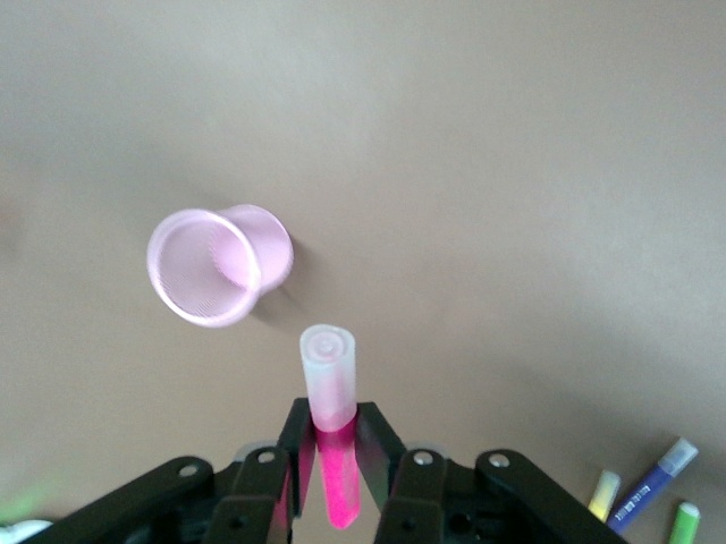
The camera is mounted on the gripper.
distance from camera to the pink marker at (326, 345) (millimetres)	121
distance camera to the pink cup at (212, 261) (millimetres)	414
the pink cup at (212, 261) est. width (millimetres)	124
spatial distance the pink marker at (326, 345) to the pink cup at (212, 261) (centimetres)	32
